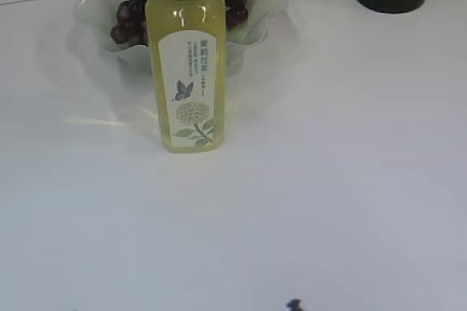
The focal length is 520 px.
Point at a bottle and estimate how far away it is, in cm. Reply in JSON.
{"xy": [186, 10], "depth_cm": 38.1}
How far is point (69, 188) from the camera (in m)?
0.470
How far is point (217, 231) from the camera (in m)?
0.429
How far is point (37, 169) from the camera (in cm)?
48.7
